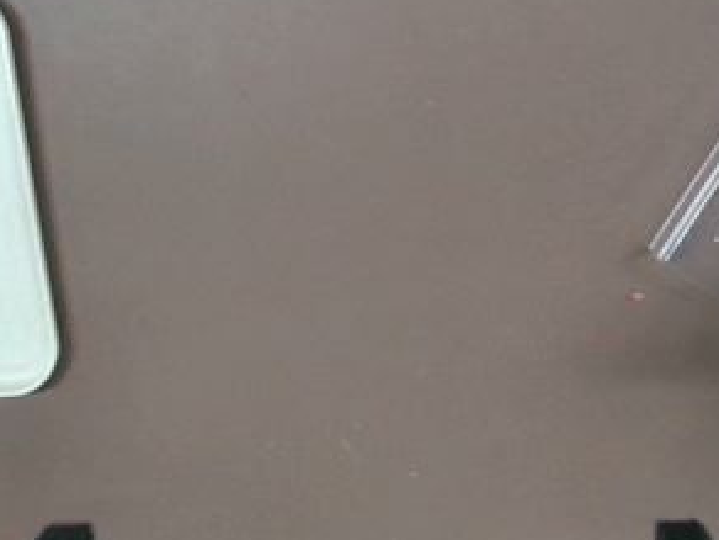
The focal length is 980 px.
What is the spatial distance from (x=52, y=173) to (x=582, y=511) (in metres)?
0.400

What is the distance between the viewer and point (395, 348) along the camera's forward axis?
2.055 feet

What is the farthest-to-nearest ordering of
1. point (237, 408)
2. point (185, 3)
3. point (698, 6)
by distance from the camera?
point (237, 408) → point (185, 3) → point (698, 6)

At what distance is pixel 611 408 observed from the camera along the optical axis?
2.017 feet

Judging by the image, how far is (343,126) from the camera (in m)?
0.597

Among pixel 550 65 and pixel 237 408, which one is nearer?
pixel 550 65

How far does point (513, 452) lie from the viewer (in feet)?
2.072

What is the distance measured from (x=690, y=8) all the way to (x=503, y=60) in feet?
0.373

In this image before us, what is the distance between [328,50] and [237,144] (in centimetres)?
8.1

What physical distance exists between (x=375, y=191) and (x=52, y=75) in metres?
0.212

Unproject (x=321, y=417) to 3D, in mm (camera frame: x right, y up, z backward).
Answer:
(-24, -95, -645)

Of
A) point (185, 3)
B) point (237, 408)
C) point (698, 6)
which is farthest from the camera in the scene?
point (237, 408)

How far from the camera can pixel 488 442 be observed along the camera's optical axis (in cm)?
63.2

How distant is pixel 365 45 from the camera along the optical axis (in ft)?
1.914

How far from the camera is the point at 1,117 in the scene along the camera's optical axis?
62.4cm

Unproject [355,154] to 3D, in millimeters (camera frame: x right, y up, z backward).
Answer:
(-2, 71, -600)

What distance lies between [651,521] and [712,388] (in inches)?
3.85

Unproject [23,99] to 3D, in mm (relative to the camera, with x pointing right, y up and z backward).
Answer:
(-207, 106, -621)

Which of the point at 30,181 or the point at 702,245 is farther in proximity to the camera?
the point at 30,181

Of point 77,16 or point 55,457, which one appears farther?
point 55,457

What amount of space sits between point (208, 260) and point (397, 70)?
170 millimetres

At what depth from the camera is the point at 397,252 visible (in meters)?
0.611

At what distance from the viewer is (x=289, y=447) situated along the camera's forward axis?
2.143ft
